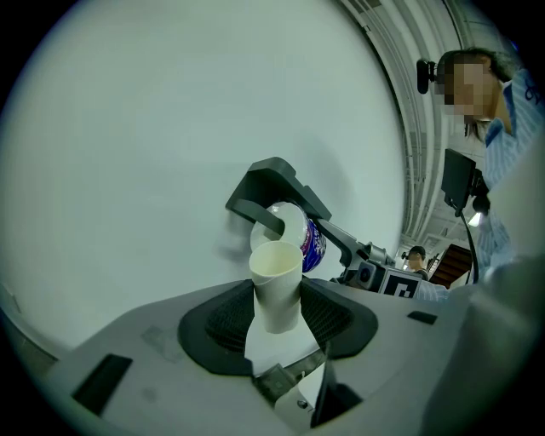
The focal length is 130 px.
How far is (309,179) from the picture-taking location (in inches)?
12.36

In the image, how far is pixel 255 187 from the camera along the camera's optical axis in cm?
24.1

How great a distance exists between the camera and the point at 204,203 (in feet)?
0.665

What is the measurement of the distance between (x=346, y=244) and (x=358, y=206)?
417 millimetres

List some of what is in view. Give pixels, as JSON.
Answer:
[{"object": "old pale cardboard tube", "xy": [278, 272]}]

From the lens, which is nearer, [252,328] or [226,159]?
[226,159]

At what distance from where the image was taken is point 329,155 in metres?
0.336

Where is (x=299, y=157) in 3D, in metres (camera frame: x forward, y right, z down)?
(0.282, 0.059, -0.139)

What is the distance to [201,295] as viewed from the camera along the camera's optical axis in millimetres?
71

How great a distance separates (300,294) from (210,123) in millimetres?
268

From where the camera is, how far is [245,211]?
0.178 metres

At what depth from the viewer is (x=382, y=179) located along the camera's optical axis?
64.7 centimetres

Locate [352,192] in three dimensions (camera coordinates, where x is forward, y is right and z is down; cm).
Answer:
(45.0, 30.6, -9.8)

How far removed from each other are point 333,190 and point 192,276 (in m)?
0.432

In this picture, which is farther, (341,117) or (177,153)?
(341,117)

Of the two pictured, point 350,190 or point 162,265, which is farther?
point 350,190

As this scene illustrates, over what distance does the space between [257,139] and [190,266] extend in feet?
0.903

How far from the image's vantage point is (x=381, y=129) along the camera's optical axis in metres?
0.551
